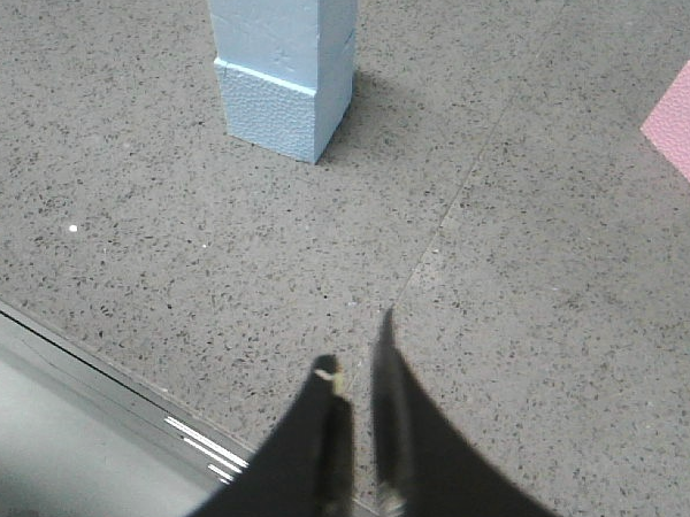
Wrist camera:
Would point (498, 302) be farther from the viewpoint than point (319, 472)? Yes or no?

Yes.

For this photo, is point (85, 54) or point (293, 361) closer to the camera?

Point (293, 361).

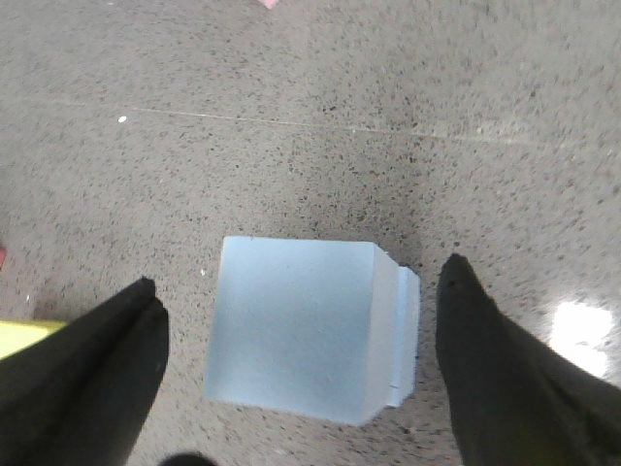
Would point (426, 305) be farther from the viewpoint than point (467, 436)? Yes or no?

Yes.

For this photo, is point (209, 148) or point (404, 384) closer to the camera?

Point (404, 384).

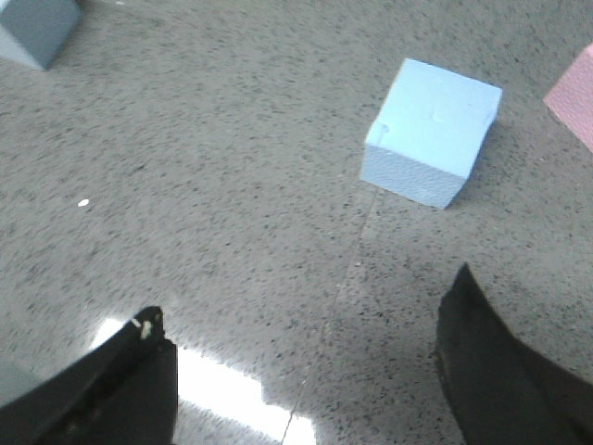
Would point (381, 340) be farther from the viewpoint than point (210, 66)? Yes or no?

No.

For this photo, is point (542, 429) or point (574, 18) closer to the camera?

Point (542, 429).

